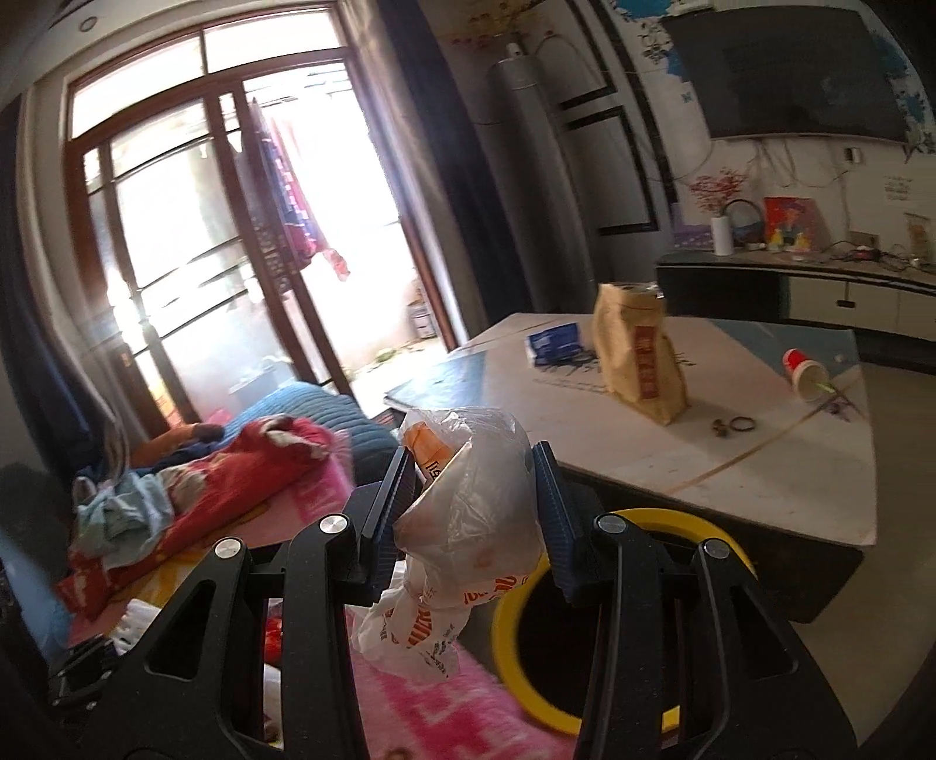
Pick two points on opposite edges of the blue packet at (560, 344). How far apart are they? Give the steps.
True span ~ 15.6 cm
Endpoints: (527, 352), (581, 340)
Span in pixels = sqrt((581 - 527)**2 + (352 - 340)**2) = 55 px
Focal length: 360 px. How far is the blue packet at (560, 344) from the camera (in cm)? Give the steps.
Distance from the camera = focal length * true span / span in pixels = 360 * 15.6 / 55 = 102.1 cm
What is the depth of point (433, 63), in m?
1.505
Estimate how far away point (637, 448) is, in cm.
58.3
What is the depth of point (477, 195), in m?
1.812
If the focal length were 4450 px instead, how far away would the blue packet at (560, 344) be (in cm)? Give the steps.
Distance from the camera = focal length * true span / span in pixels = 4450 * 15.6 / 55 = 1262.2 cm
